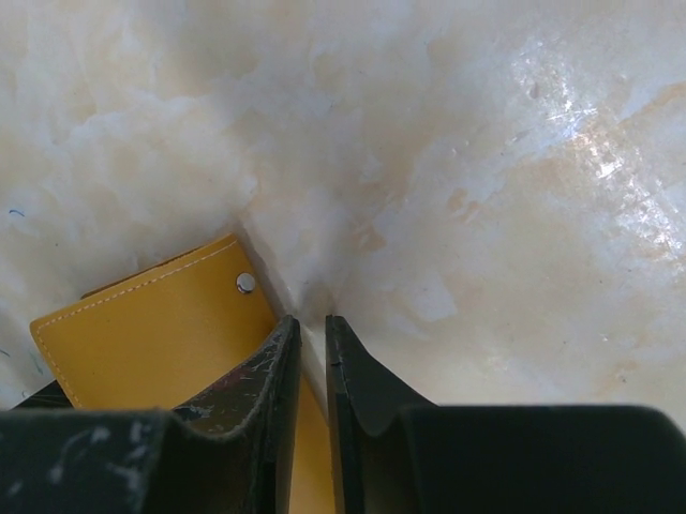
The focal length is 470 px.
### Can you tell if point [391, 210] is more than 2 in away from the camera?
yep

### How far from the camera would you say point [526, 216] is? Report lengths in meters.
Close to 0.13 m.

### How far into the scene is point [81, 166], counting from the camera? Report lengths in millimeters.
154 mm from the camera.

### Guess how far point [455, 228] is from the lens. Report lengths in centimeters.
I'd say 13 cm.

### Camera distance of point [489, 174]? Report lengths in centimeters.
About 13 cm.

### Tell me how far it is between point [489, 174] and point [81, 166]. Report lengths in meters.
About 0.13 m, straight-line.

